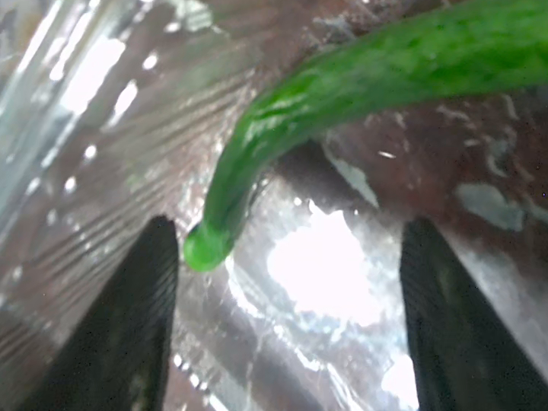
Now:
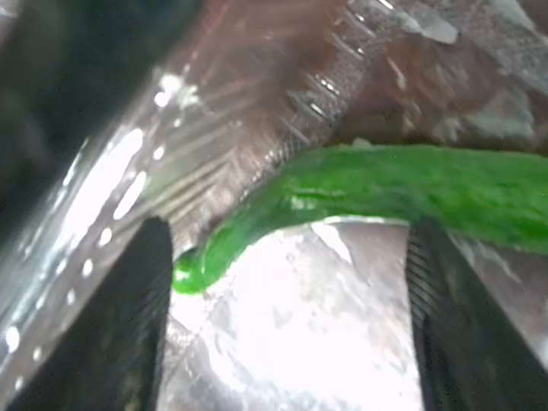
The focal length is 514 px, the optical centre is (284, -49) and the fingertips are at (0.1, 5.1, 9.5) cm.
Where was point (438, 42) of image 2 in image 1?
out of view
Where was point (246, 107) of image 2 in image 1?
[263, 24]
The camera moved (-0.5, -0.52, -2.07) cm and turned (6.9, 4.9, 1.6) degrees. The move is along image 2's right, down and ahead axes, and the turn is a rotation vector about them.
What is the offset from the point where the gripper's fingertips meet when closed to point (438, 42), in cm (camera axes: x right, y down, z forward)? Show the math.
Same point in image 1: out of view, so can't triangulate
Depth by eye ≈ 11.9 cm
Right of the camera = (x - centre x) * depth / focal length = (438 - 284) * 11.9 / 514 = 3.6 cm
Down from the camera = (y - centre y) * depth / focal length = (42 - (-49)) * 11.9 / 514 = 2.1 cm
From the fingertips = (right, down, depth) - fingertips = (3.6, 2.1, 11.9) - (0.1, 5.1, 9.5) = (3.5, -3.0, 2.4) cm
Between the fingers? no
